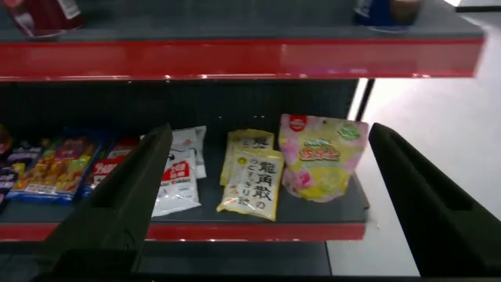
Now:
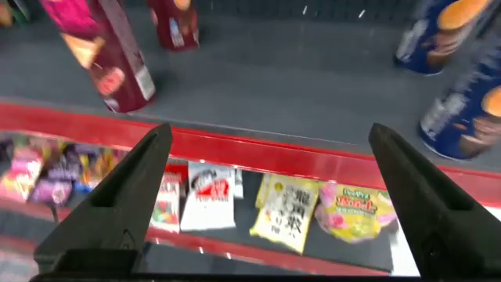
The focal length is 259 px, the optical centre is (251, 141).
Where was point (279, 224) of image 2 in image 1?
[247, 195]
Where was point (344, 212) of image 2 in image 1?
[310, 167]
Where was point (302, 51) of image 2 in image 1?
out of view
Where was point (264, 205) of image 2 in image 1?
[229, 180]
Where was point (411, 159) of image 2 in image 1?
on the gripper
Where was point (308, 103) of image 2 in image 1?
[248, 13]
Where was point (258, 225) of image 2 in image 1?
[225, 201]
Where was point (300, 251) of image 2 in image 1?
[273, 218]
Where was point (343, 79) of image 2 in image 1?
out of view
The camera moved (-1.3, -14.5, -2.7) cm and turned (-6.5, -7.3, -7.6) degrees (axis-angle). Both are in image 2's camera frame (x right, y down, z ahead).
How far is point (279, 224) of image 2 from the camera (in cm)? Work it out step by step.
Same point in image 1: (247, 195)
Lens distortion: small
Without the rotation = (247, 195) rotated by (6.5, 7.3, 7.6) degrees = (275, 166)
Parallax in y = 166 − 224 = -58 px
Pixels from centre = 166 − 141 = 25 px
Depth = (focal length × move down − pixels from centre × move ahead) ÷ parallax = (259 × (-14.5) − 25 × (-2.7)) ÷ (-58) = (-3755.5 − (-67.5)) ÷ (-58) = -3688 ÷ (-58) = 63.6 cm
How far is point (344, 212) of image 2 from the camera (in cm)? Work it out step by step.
Same point in image 1: (310, 167)
Lens distortion: small
Without the rotation = (310, 167) rotated by (6.5, 7.3, 7.6) degrees = (343, 148)
Parallax in y = 148 − 212 = -64 px
Pixels from centre = 148 − 141 = 7 px
Depth = (focal length × move down − pixels from centre × move ahead) ÷ parallax = (259 × (-14.5) − 7 × (-2.7)) ÷ (-64) = (-3755.5 − (-18.9)) ÷ (-64) = -3736.6 ÷ (-64) = 58.4 cm
